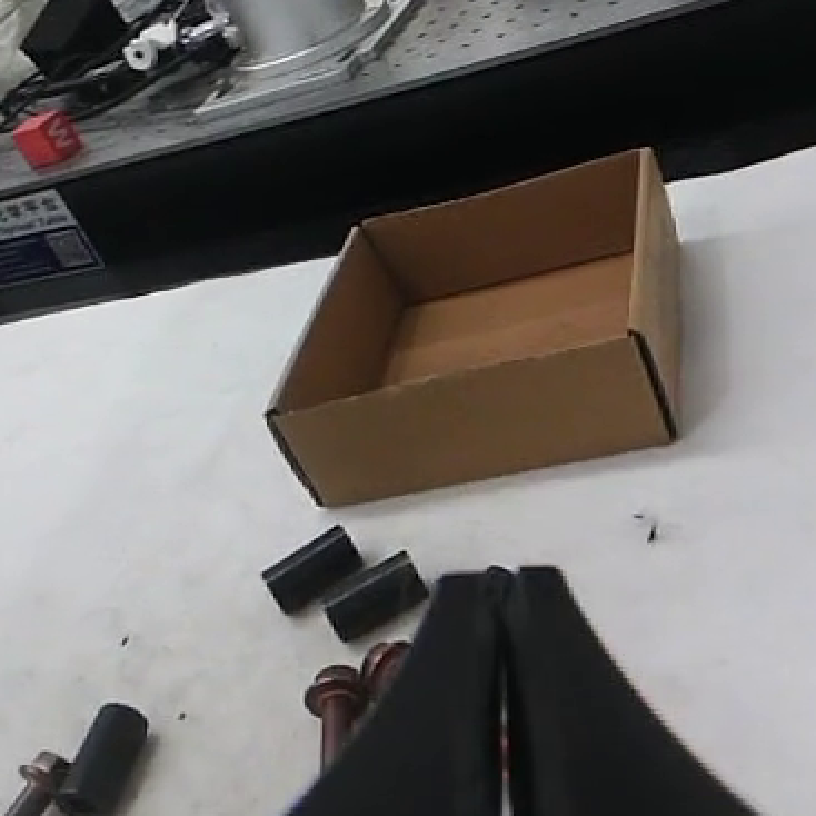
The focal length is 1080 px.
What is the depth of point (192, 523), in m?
0.424
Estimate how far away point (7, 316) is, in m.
0.704
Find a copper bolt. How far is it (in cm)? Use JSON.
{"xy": [43, 777], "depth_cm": 32.4}
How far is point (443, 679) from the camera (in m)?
0.098
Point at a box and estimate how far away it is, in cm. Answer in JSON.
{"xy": [492, 336], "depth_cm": 46.2}
